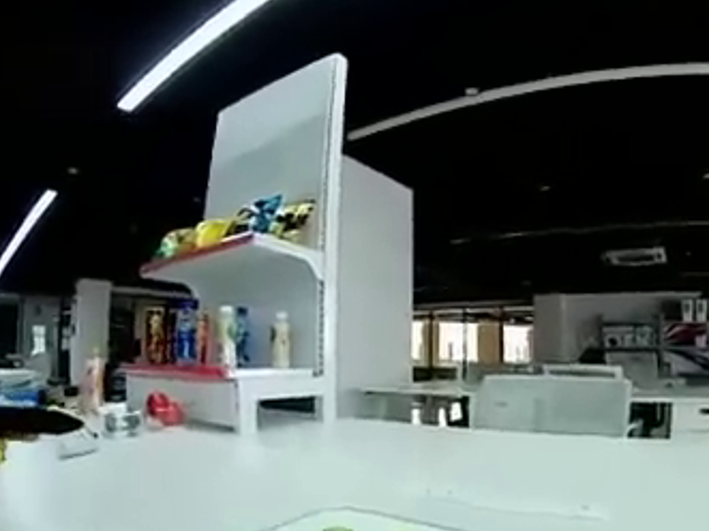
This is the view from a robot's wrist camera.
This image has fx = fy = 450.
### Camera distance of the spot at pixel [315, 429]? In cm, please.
about 116.6 centimeters

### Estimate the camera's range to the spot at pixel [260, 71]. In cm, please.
about 297.8 centimeters

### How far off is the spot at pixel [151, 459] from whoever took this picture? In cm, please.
about 75.1 centimeters

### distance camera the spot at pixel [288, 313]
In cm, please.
about 146.6 centimeters

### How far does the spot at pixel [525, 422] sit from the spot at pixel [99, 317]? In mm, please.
about 7005 millimeters

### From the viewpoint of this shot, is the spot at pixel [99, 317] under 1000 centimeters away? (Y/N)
Y

